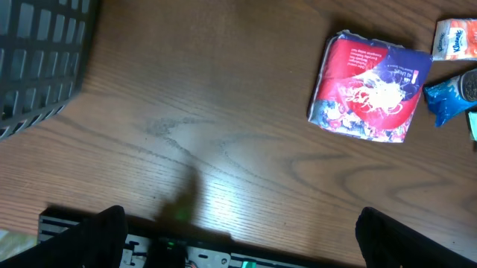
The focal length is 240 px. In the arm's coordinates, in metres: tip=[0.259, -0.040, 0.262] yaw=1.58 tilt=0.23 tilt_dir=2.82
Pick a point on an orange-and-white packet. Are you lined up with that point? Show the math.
Orange-and-white packet: pixel (455, 47)
Going straight down, the gripper lands at: (225, 113)
Error right in the image ≈ 0.307 m
Error up in the image ≈ 0.095 m
Image right, in the arm's axes = (cos(yaw), sin(yaw)) = (cos(1.58), sin(1.58)) = (-0.009, 1.000)
Image up, in the arm's axes = (-sin(yaw), cos(yaw)) = (-1.000, -0.009)
Move = error right × image right + error up × image up = 0.307 × (-0.009, 1.000) + 0.095 × (-1.000, -0.009) = (-0.098, 0.306) m
Target = tip + move = (0.259, -0.040) + (-0.098, 0.306) = (0.161, 0.266) m
Distance to move = √((-0.098)² + 0.306²) = 0.321 m
Lined up (within 0.02 m)? 0.321 ≥ 0.02, so no
